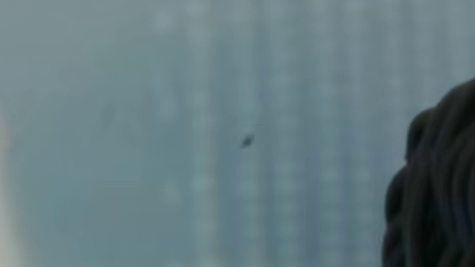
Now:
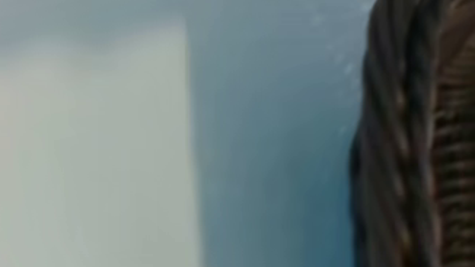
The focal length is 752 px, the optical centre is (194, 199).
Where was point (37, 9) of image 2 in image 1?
out of view
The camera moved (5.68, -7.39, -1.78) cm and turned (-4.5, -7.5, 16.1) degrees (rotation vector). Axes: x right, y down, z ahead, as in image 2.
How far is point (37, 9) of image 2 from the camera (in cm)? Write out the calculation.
In image 1: out of view, so can't triangulate
Depth by eye ≈ 23.6 cm
